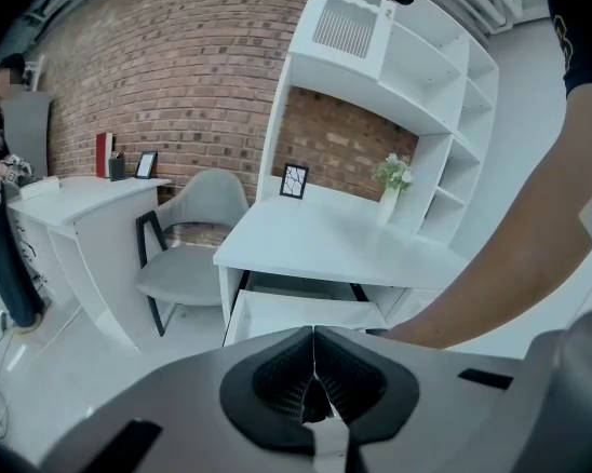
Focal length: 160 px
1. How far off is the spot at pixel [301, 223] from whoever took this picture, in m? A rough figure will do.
0.47 meters.
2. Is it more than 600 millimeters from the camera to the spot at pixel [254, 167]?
Yes.
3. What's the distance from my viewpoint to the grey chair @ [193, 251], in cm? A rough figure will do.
75 centimeters.
